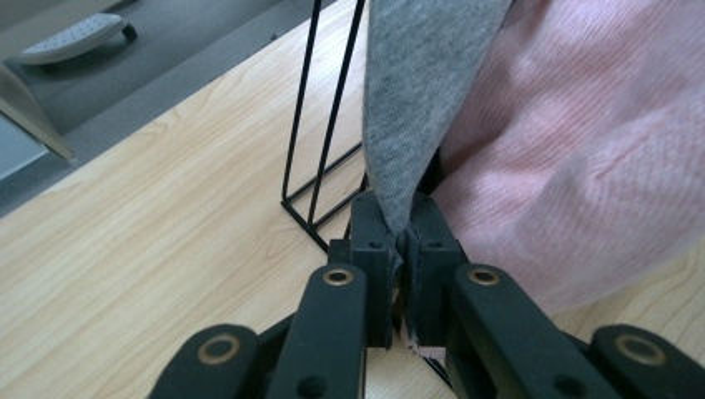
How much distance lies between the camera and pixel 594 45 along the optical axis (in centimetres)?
8.6

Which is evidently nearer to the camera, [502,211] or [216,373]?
[216,373]

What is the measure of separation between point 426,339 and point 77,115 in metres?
1.596

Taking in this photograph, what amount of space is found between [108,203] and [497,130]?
0.289m

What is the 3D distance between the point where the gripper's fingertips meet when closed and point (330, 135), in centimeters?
9.5

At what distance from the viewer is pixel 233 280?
23.0cm

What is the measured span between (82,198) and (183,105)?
114 millimetres

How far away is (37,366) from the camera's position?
0.216 meters

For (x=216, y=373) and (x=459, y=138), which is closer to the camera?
(x=216, y=373)

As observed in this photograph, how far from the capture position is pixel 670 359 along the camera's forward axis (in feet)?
0.172

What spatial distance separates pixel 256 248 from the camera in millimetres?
241

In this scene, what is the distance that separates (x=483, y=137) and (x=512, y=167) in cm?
1.4

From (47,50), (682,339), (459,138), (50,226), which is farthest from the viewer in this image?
(47,50)

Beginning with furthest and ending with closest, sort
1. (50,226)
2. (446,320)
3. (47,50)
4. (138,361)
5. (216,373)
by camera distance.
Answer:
(47,50) > (50,226) > (138,361) > (446,320) > (216,373)

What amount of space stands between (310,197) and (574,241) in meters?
0.190

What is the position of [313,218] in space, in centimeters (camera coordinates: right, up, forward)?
(-2.6, -1.4, 24.7)

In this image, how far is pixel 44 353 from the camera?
0.721ft

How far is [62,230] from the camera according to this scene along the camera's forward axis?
0.269 metres

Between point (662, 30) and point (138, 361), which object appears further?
point (138, 361)

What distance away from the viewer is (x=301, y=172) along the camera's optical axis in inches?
10.61

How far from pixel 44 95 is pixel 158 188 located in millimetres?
1538

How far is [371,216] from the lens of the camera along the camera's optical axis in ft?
0.316

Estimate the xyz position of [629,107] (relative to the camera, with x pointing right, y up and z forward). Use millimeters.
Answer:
(64, 21, 82)

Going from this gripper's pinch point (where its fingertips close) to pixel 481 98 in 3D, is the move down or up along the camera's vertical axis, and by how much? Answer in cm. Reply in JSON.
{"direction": "up", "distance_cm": 3.7}

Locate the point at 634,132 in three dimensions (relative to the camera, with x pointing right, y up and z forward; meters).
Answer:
(0.058, 0.014, 0.073)

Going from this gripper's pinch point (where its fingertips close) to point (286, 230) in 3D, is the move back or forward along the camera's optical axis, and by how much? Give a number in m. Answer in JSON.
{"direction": "forward", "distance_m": 0.133}

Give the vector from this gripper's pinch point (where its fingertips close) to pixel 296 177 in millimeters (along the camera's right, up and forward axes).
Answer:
(-51, 23, 156)
